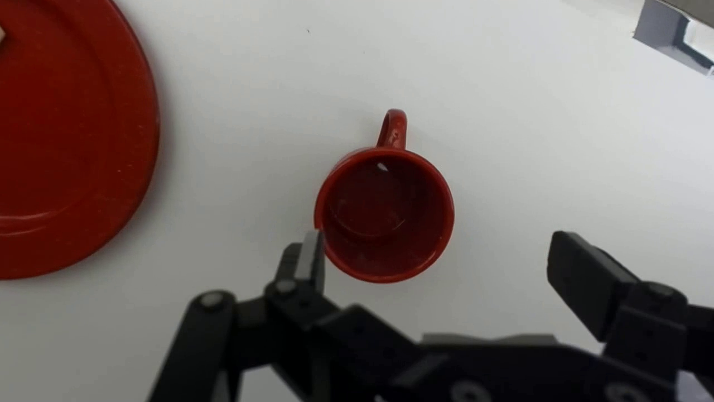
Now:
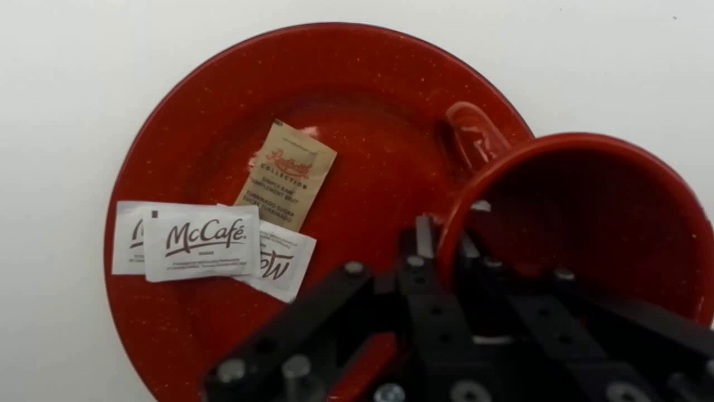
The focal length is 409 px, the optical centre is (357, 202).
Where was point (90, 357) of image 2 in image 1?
out of view
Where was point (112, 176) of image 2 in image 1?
out of view
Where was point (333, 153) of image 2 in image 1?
[3, 32]
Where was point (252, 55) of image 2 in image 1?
out of view
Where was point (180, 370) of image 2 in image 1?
out of view
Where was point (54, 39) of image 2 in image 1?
out of view
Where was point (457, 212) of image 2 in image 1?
moved
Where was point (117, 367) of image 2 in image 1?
out of view
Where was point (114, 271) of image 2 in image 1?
out of view
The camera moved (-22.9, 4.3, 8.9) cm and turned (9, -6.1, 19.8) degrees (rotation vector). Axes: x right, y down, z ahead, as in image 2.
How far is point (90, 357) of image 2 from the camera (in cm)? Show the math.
Match in image 1: out of view, so can't triangulate
Estimated depth ≈ 25.8 cm
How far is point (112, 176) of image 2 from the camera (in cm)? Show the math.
Match in image 1: out of view, so can't triangulate
Estimated depth ≈ 25.3 cm
